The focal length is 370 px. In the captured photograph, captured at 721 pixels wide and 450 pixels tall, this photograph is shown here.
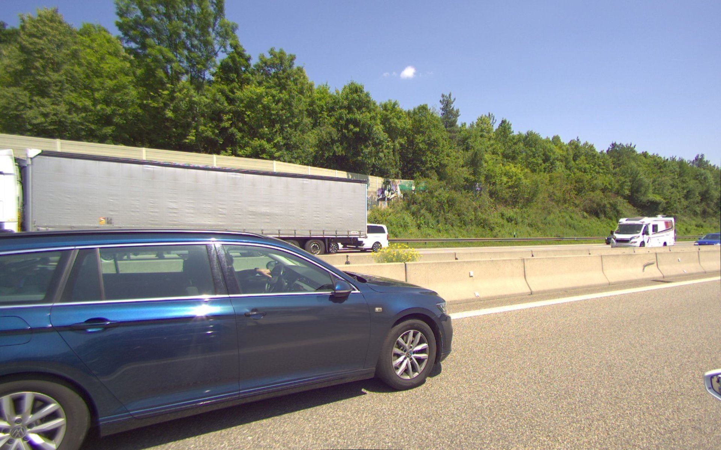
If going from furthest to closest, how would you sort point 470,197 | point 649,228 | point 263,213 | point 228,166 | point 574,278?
1. point 470,197
2. point 649,228
3. point 228,166
4. point 263,213
5. point 574,278

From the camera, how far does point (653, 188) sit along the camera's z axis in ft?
246

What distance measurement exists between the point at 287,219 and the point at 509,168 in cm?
4503

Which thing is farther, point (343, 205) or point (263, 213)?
point (343, 205)

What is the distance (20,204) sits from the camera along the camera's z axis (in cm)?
1246

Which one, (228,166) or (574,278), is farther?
(228,166)

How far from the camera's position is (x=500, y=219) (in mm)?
49216

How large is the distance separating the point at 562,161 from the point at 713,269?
64.2 metres

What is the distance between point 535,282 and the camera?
8.87 m

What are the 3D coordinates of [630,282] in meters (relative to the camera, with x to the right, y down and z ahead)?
(7.61, 1.51, 10.52)

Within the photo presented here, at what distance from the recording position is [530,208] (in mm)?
52747

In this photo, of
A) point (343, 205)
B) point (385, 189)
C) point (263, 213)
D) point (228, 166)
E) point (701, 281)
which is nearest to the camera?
point (701, 281)

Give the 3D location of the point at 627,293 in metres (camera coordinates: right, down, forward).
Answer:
(6.31, 1.50, 8.83)

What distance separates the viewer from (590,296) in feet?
26.8

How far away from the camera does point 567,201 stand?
60959 mm

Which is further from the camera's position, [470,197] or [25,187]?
[470,197]

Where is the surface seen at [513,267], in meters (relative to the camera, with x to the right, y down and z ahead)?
(3.50, 0.91, 8.64)

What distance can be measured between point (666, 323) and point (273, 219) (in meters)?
14.4

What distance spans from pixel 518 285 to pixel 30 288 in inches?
331

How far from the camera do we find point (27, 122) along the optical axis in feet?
74.5

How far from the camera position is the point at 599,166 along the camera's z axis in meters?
77.7

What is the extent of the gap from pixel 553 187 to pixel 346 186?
49.4m

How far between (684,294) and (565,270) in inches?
97.2
